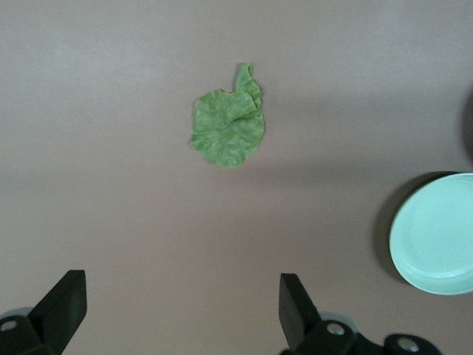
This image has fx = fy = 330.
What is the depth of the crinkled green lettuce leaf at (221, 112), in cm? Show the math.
Real size ≈ 10.4 cm
Opposite edges: (194, 109), (262, 118)
Size in pixels = √((262 - 194)² + (118 - 109)²) = 69 px
Depth = focal length × real size / size in pixels = 330 × 10.4 / 69 = 49.7 cm
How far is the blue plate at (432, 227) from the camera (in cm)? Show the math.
Real size ≈ 18.1 cm
Opposite edges: (431, 183), (431, 292)
Size in pixels = 292 - 183 = 109 px
Depth = focal length × real size / size in pixels = 330 × 18.1 / 109 = 54.8 cm
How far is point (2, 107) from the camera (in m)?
0.51
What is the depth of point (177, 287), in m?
0.57
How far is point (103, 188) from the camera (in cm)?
53.3
